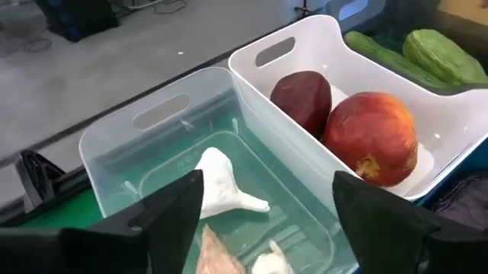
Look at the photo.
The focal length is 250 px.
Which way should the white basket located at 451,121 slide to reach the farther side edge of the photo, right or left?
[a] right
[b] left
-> [b] left
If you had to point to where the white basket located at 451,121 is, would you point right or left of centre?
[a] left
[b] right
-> [b] right
